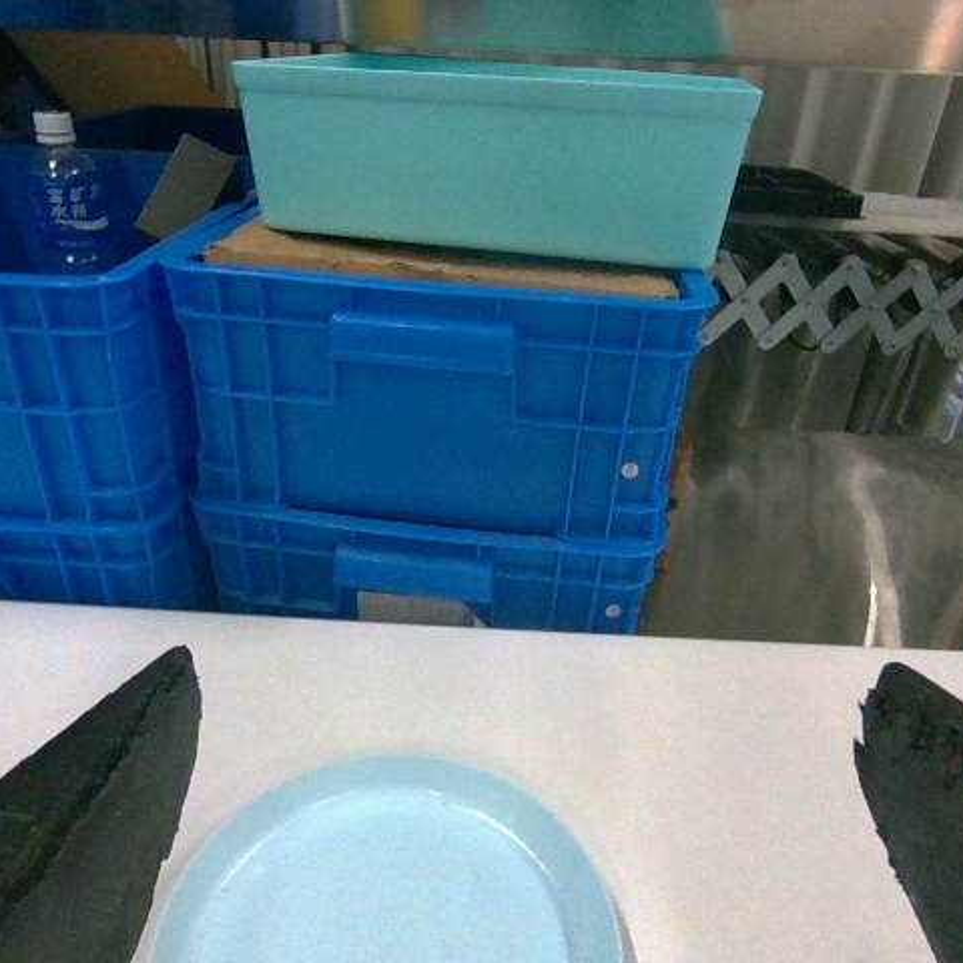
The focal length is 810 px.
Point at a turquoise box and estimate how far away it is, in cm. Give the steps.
Pixel: (496, 151)
Edge pixels: (248, 142), (736, 175)
Span in pixels = sqrt((736 - 248)^2 + (175 - 142)^2) = 489 px
Real span: about 30.1 cm
Depth = focal length * real span / span in pixels = 810 * 30.1 / 489 = 49.9 cm
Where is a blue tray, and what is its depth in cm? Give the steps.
Pixel: (388, 873)
Edge pixels: (191, 858), (588, 858)
Span in pixels = 588 - 191 = 397 px
Real span: about 17.6 cm
Depth = focal length * real span / span in pixels = 810 * 17.6 / 397 = 35.9 cm
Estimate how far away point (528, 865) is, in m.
0.365
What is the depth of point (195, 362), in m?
0.486
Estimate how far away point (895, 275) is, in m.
1.327
